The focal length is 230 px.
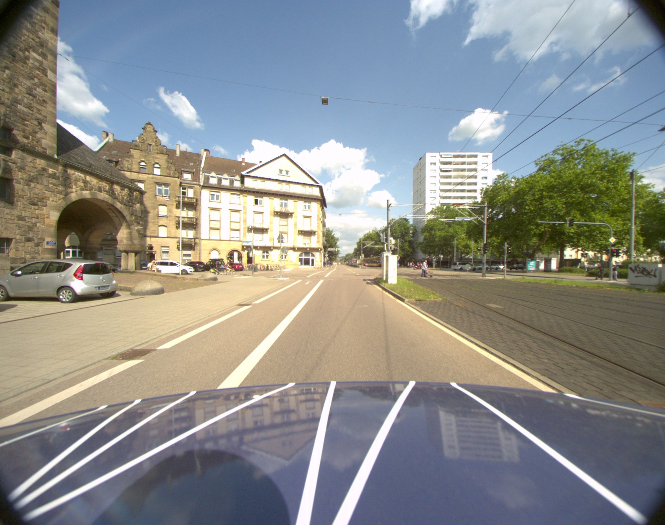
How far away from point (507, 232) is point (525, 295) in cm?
4426

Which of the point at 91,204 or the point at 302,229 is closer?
the point at 91,204

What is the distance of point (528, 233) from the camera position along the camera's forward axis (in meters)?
35.2

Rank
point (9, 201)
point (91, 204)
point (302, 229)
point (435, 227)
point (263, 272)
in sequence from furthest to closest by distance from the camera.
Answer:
point (435, 227)
point (302, 229)
point (263, 272)
point (91, 204)
point (9, 201)

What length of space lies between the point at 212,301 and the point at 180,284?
7.30 metres

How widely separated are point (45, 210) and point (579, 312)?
23.2 metres

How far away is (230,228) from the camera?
1752 inches

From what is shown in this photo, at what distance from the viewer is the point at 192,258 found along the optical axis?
4203 cm

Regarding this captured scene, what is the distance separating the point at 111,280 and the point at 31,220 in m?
6.31

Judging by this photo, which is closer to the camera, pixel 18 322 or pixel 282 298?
pixel 18 322

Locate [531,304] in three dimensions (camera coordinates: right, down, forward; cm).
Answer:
(740, 149, 874)

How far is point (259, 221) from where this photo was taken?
46.7 m

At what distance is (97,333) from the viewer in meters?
5.73

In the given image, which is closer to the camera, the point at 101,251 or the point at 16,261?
the point at 16,261

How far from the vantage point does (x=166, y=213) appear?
40.5 m

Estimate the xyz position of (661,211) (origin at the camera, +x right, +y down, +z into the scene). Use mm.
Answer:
(65496, -10647, 46678)

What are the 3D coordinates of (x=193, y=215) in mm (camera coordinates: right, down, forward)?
(-25424, -8868, 42157)

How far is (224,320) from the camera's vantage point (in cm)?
735

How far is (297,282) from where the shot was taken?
65.3 feet

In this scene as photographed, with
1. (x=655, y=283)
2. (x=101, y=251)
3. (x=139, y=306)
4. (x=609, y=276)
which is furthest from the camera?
(x=609, y=276)

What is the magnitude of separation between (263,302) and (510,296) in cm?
1122

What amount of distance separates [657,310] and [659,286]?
609cm

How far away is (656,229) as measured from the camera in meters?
43.2
